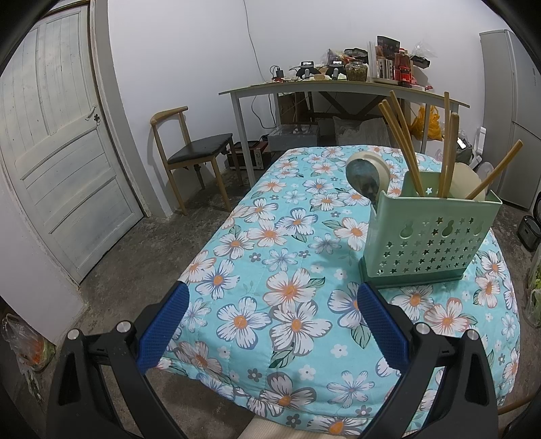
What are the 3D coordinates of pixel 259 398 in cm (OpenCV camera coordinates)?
(-1.3, 19.9, 18.0)

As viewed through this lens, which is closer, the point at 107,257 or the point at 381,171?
the point at 381,171

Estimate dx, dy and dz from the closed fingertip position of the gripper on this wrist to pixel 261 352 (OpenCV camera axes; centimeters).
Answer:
(-1.0, 10.2, 6.8)

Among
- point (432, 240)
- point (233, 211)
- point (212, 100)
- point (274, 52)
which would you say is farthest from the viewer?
point (274, 52)

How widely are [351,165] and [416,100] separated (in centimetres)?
78.4

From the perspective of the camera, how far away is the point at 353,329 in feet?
0.666

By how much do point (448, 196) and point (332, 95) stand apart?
173.0 centimetres

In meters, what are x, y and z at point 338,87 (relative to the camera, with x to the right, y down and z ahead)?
(0.290, -0.595, 0.703)

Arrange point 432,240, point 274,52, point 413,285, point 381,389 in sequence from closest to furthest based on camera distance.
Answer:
point 381,389 → point 432,240 → point 413,285 → point 274,52

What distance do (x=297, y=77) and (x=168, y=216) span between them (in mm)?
1341

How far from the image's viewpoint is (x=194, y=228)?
121.5 cm

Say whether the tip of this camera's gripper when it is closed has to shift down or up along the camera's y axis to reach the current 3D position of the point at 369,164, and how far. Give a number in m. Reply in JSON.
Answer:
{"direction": "up", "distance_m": 0.100}

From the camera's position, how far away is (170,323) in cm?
8.1

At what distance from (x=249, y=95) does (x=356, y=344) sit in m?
1.089

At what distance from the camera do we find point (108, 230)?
1.150 m

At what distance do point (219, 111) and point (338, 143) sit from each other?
41.89 inches

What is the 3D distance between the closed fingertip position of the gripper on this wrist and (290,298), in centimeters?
13.3

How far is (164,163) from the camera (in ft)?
3.608

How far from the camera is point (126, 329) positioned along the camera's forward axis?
59mm

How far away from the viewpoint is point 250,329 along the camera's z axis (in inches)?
8.75

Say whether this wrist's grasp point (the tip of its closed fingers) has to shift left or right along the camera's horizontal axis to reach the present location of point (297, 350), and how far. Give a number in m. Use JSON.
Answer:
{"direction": "right", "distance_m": 0.029}

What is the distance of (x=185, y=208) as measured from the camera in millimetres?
1333

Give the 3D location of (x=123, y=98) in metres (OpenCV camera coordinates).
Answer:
(-0.865, -0.756, 0.809)

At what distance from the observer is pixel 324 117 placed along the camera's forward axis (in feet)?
5.553

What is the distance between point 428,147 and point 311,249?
1.607 meters

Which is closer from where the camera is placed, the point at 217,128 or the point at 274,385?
the point at 274,385

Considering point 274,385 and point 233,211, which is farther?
point 233,211
